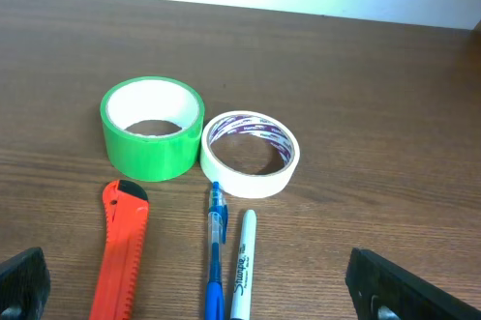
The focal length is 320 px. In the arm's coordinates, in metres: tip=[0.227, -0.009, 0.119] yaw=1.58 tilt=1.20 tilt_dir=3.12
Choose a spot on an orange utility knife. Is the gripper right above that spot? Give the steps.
Orange utility knife: at (124, 251)
Spot straight below the gripper: below the image
Error right in the image ≈ -0.043 m
Error up in the image ≈ 0.060 m
Image right, in the arm's axes = (cos(yaw), sin(yaw)) = (cos(1.58), sin(1.58)) = (-0.009, 1.000)
Image up, in the arm's axes = (-sin(yaw), cos(yaw)) = (-1.000, -0.009)
Move = error right × image right + error up × image up = -0.043 × (-0.009, 1.000) + 0.060 × (-1.000, -0.009) = (-0.060, -0.044) m
New position = tip + move = (0.227, -0.009) + (-0.060, -0.044) = (0.167, -0.053) m
Distance to move = √((-0.060)² + (-0.044)²) = 0.074 m
Lined up (within 0.02 m)? 0.074 ≥ 0.02, so no
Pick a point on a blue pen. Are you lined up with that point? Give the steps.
Blue pen: at (215, 256)
Spot straight below the gripper: below the image
Error right in the image ≈ 0.022 m
Error up in the image ≈ 0.064 m
Image right, in the arm's axes = (cos(yaw), sin(yaw)) = (cos(1.58), sin(1.58)) = (-0.009, 1.000)
Image up, in the arm's axes = (-sin(yaw), cos(yaw)) = (-1.000, -0.009)
Move = error right × image right + error up × image up = 0.022 × (-0.009, 1.000) + 0.064 × (-1.000, -0.009) = (-0.064, 0.021) m
New position = tip + move = (0.227, -0.009) + (-0.064, 0.021) = (0.163, 0.012) m
Distance to move = √((-0.064)² + 0.021²) = 0.067 m
Lined up (within 0.02 m)? 0.067 ≥ 0.02, so no
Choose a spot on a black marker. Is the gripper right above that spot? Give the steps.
Black marker: at (243, 265)
Spot straight below the gripper: below the image
Error right in the image ≈ 0.042 m
Error up in the image ≈ 0.056 m
Image right, in the arm's axes = (cos(yaw), sin(yaw)) = (cos(1.58), sin(1.58)) = (-0.009, 1.000)
Image up, in the arm's axes = (-sin(yaw), cos(yaw)) = (-1.000, -0.009)
Move = error right × image right + error up × image up = 0.042 × (-0.009, 1.000) + 0.056 × (-1.000, -0.009) = (-0.056, 0.041) m
New position = tip + move = (0.227, -0.009) + (-0.056, 0.041) = (0.171, 0.032) m
Distance to move = √((-0.056)² + 0.041²) = 0.069 m
Lined up (within 0.02 m)? 0.069 ≥ 0.02, so no
